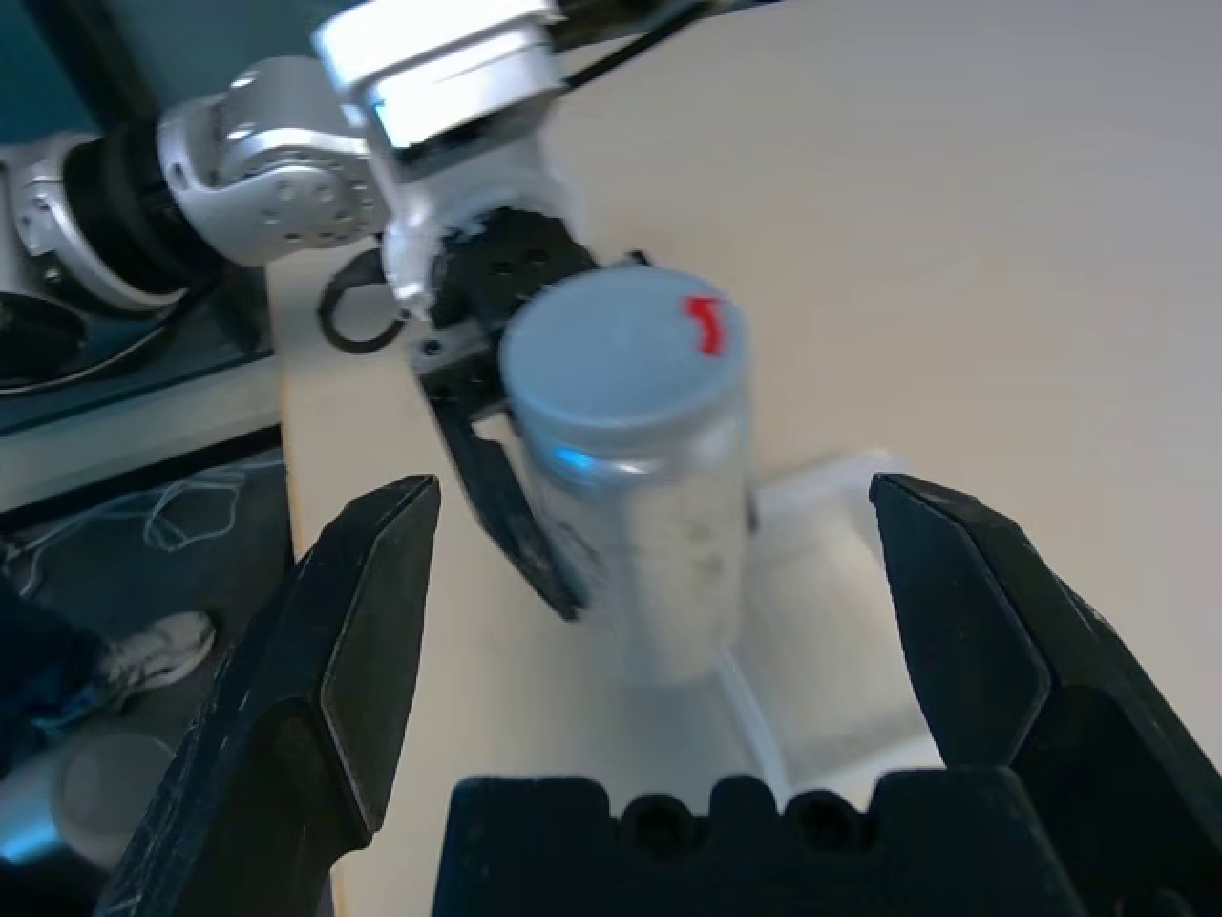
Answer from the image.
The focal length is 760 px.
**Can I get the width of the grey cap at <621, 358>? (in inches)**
About 2 inches, judging by the image.

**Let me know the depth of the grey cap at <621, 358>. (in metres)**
The grey cap at <621, 358> sits about 0.14 metres away.

